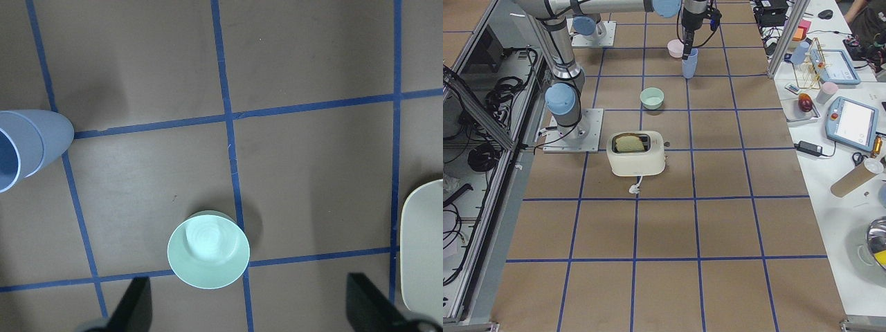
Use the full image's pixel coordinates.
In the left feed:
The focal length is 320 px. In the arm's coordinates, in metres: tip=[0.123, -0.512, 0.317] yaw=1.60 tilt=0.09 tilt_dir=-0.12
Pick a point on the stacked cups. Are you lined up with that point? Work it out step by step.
Stacked cups: pixel (31, 148)
Where the gripper would land: (234, 162)
Error right in the picture ≈ -0.221 m
Error up in the picture ≈ 0.044 m
Picture right, in the arm's axes = (cos(yaw), sin(yaw)) = (cos(1.60), sin(1.60)) = (-0.029, 1.000)
Picture up, in the arm's axes = (-sin(yaw), cos(yaw)) = (-1.000, -0.029)
Move = error right × picture right + error up × picture up = -0.221 × (-0.029, 1.000) + 0.044 × (-1.000, -0.029) = (-0.038, -0.222) m
New position = tip + move = (0.123, -0.512) + (-0.038, -0.222) = (0.085, -0.734) m
Length of the move = √((-0.038)² + (-0.222)²) = 0.225 m
Lined up (within 0.02 m)? 0.225 ≥ 0.02, so no
